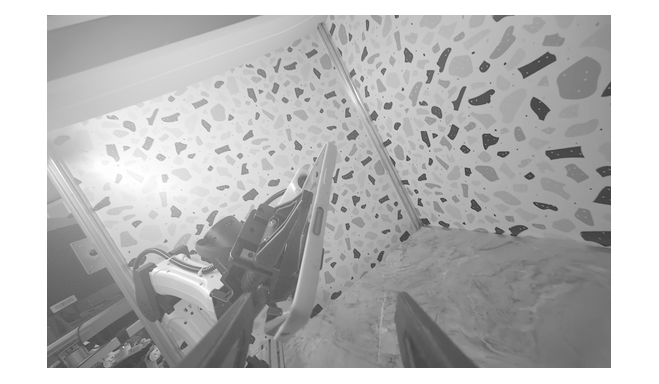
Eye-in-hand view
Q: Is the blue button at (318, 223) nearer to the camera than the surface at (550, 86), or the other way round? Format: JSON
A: {"estimate": "blue button at (318, 223)"}
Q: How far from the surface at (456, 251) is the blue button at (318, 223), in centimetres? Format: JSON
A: {"estimate_cm": 68.2}
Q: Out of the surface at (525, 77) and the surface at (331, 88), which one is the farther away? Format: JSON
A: {"estimate": "surface at (331, 88)"}
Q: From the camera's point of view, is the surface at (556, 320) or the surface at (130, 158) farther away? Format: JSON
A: {"estimate": "surface at (130, 158)"}
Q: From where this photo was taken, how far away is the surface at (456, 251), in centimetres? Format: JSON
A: {"estimate_cm": 63.1}
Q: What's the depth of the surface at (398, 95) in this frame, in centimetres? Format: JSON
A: {"estimate_cm": 72.0}
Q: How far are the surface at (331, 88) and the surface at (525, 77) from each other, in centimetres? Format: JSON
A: {"estimate_cm": 64.2}
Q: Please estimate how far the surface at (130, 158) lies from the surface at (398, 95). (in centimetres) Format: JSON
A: {"estimate_cm": 95.7}
